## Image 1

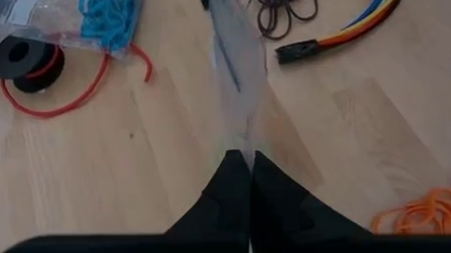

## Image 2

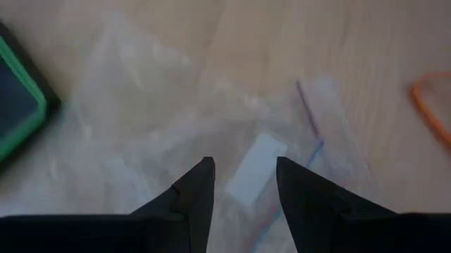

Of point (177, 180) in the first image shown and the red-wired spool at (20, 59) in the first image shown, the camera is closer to point (177, 180) in the first image shown.
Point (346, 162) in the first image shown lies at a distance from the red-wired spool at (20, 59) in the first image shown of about 352 millimetres.
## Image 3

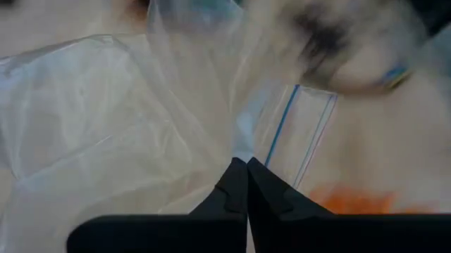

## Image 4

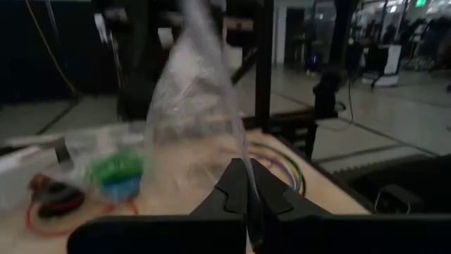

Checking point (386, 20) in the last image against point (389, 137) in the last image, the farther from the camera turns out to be point (386, 20) in the last image.
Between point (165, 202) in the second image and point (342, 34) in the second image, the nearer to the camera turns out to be point (165, 202) in the second image.
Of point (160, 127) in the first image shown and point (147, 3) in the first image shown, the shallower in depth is point (160, 127) in the first image shown.
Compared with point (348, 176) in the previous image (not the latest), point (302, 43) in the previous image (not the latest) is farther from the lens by 119 millimetres.
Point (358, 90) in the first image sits 298 millimetres from the camera.
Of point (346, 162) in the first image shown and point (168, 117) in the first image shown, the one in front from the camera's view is point (346, 162) in the first image shown.
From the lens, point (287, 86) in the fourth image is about 4493 millimetres away.
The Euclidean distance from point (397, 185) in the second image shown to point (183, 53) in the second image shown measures 160 millimetres.
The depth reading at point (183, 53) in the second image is 160 millimetres.
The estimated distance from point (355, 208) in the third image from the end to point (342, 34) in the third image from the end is 127 millimetres.
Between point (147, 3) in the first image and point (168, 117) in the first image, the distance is 156 millimetres.
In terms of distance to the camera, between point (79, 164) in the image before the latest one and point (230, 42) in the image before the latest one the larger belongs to point (230, 42) in the image before the latest one.
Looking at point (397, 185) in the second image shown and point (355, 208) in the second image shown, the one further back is point (397, 185) in the second image shown.
